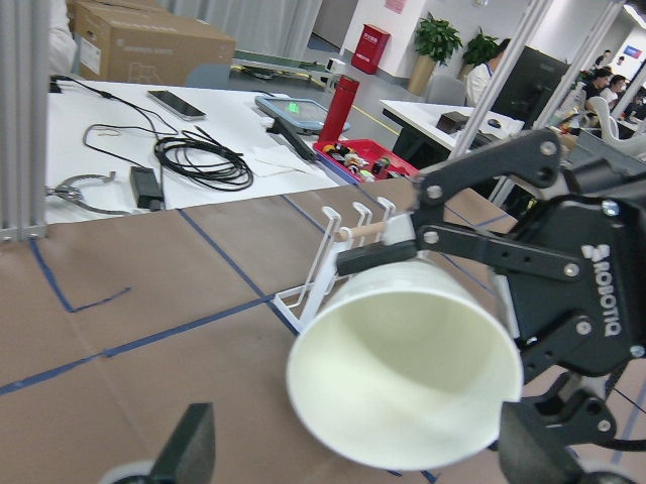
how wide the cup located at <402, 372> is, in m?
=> 0.089 m
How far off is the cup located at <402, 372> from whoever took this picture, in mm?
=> 232 mm
